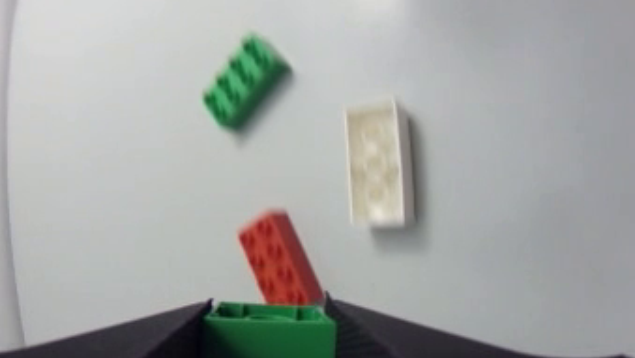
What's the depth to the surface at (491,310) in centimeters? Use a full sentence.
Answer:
Seen from the camera, the surface at (491,310) lies at a depth of 20.9 cm.
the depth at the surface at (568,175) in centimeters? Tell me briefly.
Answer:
The surface at (568,175) is at a depth of 19.4 cm.
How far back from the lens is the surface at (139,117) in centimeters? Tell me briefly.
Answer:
The surface at (139,117) is at a depth of 37.2 cm.
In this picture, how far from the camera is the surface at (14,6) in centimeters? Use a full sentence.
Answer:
Relative to the camera, the surface at (14,6) sits at a depth of 65.5 cm.
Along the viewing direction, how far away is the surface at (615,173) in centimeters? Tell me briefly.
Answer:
The scene depth at the surface at (615,173) is 18.0 cm.
